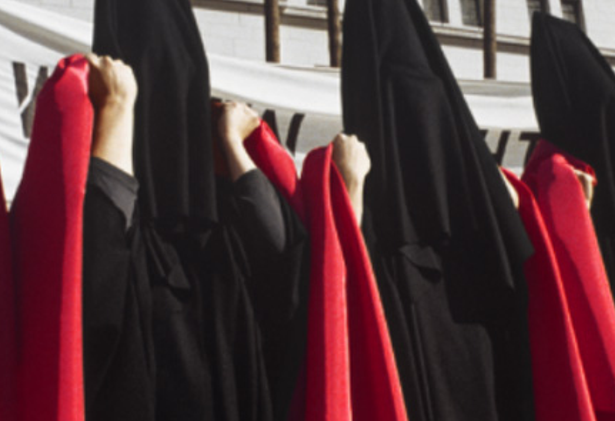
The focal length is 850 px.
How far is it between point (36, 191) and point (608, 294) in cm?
142

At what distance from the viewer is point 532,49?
2683mm

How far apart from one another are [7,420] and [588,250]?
1.49m

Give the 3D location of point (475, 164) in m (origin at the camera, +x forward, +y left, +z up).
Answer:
(2.17, -0.43, 0.12)

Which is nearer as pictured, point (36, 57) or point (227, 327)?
point (227, 327)

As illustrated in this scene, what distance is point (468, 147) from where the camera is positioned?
2204 millimetres

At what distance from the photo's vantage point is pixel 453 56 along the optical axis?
968 inches

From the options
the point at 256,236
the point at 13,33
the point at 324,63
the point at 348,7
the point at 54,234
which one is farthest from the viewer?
the point at 324,63

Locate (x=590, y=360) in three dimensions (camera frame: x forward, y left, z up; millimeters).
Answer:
(2098, -706, -374)

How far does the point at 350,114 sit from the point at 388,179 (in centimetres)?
25

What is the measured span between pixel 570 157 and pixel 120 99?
1378 millimetres

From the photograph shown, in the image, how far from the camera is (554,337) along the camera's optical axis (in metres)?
2.06

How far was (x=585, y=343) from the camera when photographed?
6.94 feet

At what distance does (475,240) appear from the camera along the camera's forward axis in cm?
212

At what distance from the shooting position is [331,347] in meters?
1.78

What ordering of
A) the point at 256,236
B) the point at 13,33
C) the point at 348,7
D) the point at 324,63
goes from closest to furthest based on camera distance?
the point at 256,236 < the point at 348,7 < the point at 13,33 < the point at 324,63

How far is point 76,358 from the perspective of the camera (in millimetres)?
1567

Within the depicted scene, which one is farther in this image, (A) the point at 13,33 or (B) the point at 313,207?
(A) the point at 13,33

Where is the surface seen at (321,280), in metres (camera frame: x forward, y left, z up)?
(1.86, -0.03, -0.15)

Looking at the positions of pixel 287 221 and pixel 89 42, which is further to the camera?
pixel 89 42

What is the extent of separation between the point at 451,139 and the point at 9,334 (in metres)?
1.18

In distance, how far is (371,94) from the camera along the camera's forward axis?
2214mm

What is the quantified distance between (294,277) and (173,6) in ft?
2.37
